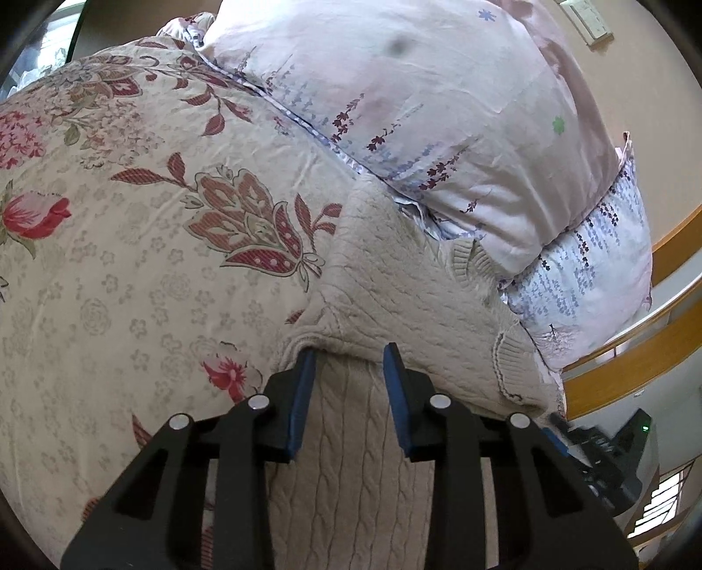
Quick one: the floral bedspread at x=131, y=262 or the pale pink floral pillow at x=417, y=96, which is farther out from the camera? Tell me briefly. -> The pale pink floral pillow, I'd say.
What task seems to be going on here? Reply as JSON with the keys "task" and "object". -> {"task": "handling or folding clothing on a bed", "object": "cream knitted garment"}
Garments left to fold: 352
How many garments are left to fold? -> 352 garments
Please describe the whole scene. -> A cream cable-knit garment lies on a bed with a floral bedspread, next to pale patterned pillows. Two dark gripper jaws reach in from the bottom of the view, and a curved-looking wooden headboard and pale walls show at the right.
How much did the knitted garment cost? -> I can't tell its price from the photo.
